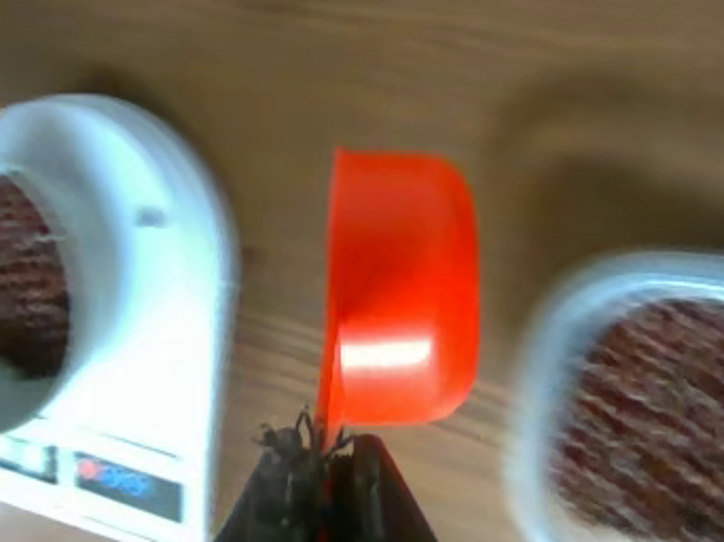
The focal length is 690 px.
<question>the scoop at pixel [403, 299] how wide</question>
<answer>27 millimetres</answer>
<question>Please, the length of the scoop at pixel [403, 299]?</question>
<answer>51 millimetres</answer>
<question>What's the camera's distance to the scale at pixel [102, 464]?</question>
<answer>345 millimetres</answer>
